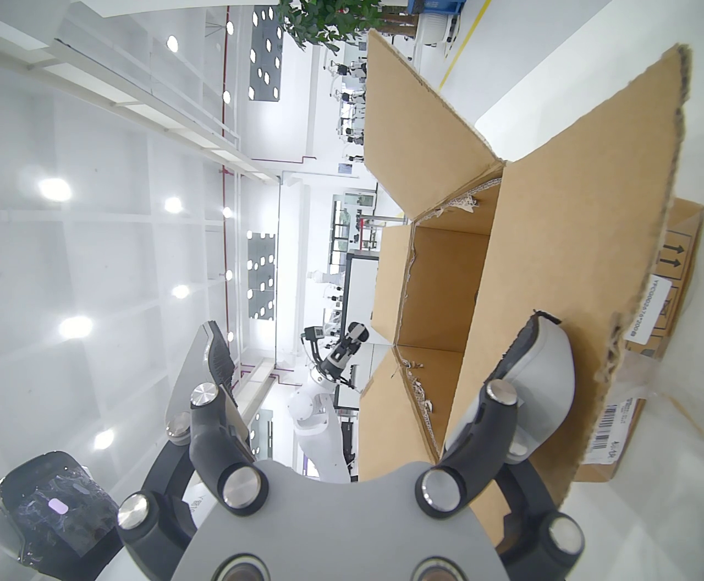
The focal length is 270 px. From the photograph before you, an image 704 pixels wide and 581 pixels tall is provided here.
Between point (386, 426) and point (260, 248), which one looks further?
point (260, 248)

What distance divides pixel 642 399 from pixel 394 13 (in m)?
3.401

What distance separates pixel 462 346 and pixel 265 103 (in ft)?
20.748

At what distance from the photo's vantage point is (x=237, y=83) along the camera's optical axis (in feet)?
15.845

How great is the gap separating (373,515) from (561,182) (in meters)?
0.145

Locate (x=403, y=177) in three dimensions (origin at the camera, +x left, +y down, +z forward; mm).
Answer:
(-67, -140, 313)

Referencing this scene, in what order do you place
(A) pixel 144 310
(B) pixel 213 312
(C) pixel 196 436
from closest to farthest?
(C) pixel 196 436 < (A) pixel 144 310 < (B) pixel 213 312

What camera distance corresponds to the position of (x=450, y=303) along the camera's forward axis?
0.488 metres

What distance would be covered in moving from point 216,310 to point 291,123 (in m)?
4.085

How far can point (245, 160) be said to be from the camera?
16.042 ft

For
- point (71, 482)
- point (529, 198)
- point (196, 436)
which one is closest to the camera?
point (196, 436)

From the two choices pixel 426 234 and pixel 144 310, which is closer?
pixel 426 234

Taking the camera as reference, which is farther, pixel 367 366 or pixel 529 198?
pixel 367 366

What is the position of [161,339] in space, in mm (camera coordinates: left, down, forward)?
(3052, 710, 4347)

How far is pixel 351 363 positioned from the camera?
1.081 metres

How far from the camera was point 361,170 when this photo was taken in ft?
17.147

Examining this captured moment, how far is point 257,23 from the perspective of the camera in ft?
15.367

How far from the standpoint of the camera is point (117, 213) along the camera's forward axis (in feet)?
11.234

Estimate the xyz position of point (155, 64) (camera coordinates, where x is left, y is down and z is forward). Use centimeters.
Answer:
(267.9, -325.6, 339.0)

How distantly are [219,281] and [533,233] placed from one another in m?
6.098

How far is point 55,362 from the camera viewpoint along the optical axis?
289.4cm

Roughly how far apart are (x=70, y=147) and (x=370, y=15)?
11.466ft

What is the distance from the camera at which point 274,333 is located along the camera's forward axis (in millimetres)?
6561
